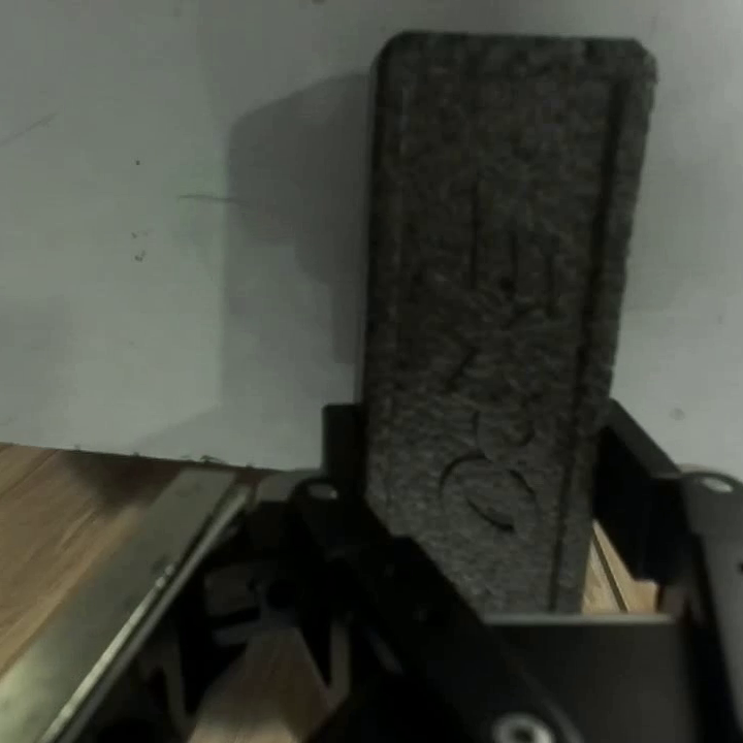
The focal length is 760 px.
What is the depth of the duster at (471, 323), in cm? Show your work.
Real size ≈ 5.0 cm
Edge pixels: (366, 320), (618, 329)
Apparent size = sqrt((618 - 366)^2 + (329 - 320)^2) = 252 px
Distance = focal length * real size / apparent size = 760 * 5.0 / 252 = 15.1 cm
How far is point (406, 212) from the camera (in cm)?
15.0
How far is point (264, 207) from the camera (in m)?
0.190
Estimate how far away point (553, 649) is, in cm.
9.1
